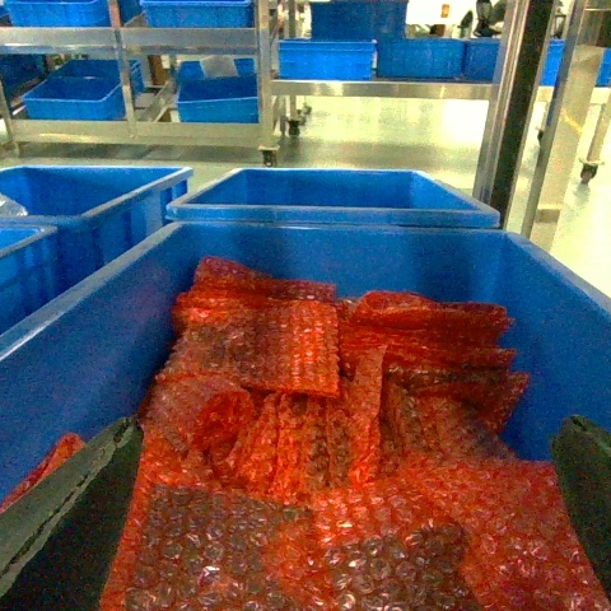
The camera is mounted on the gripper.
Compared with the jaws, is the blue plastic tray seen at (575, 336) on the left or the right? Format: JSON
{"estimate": "right"}
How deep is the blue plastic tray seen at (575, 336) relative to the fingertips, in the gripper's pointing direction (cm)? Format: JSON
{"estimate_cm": 21.5}
